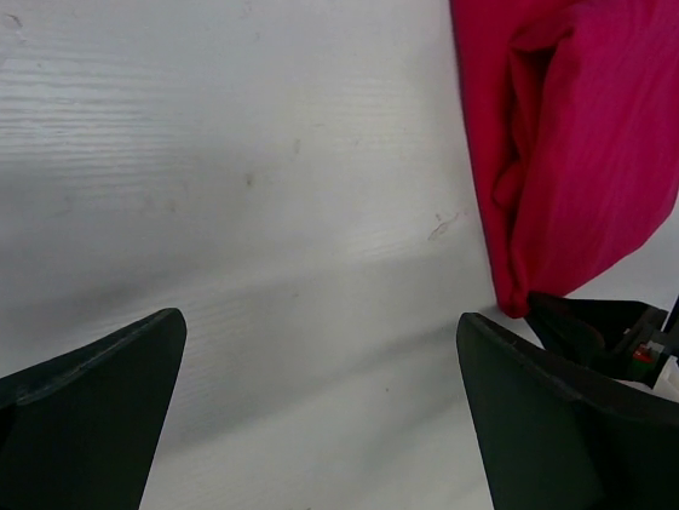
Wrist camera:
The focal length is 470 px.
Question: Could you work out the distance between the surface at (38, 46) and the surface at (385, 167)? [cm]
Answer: 16.6 cm

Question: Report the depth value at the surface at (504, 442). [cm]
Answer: 10.8 cm

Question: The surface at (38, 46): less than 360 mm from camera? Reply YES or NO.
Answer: YES

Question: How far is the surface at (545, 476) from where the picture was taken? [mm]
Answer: 87 mm

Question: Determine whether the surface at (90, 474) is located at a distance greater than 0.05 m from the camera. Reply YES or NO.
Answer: YES

